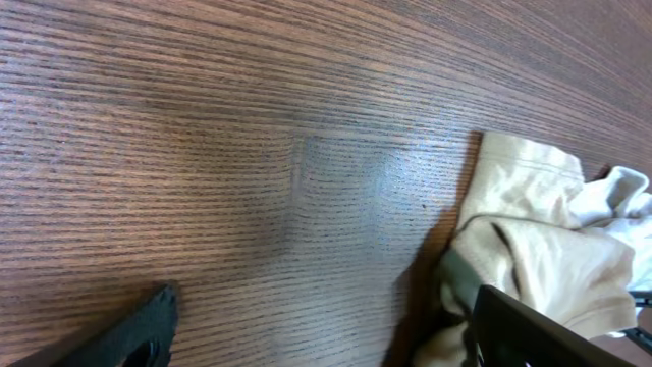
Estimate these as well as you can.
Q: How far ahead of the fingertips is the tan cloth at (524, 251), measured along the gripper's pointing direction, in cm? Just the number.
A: 6.3
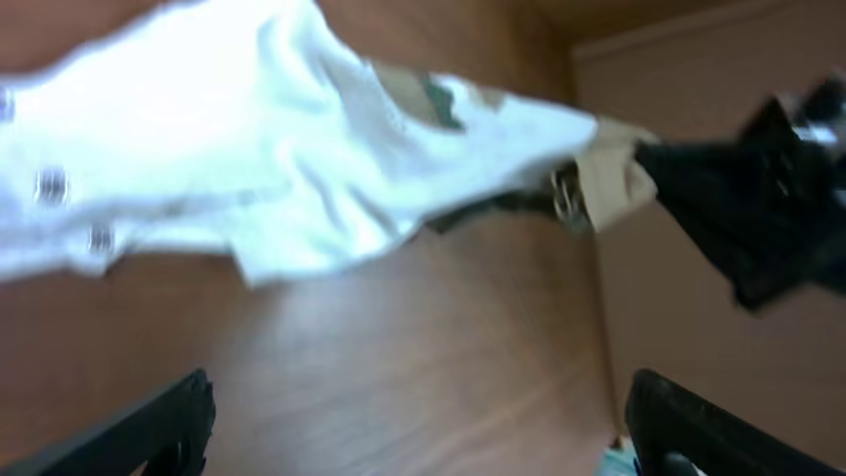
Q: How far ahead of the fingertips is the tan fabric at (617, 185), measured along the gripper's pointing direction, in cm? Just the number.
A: 15.4
